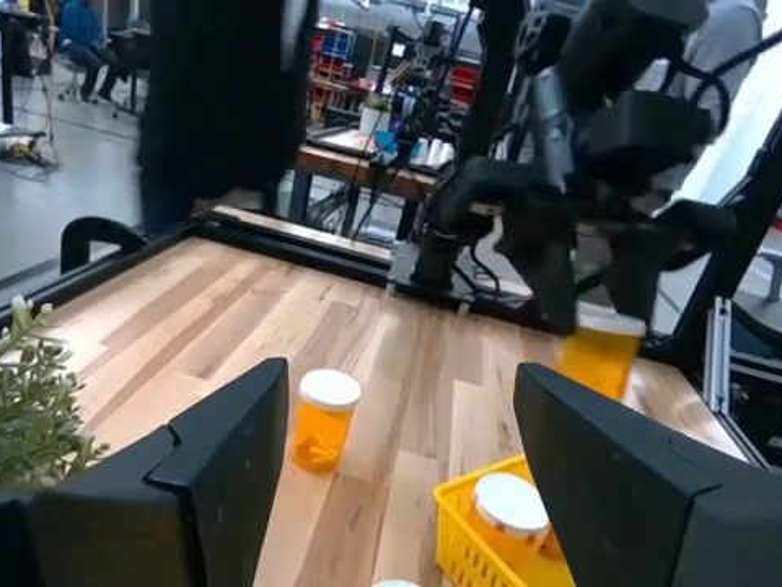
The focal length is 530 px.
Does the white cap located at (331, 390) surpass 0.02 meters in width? Yep.
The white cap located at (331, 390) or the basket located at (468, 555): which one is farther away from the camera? The white cap.
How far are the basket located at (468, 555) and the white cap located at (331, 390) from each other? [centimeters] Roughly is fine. About 14 centimeters.
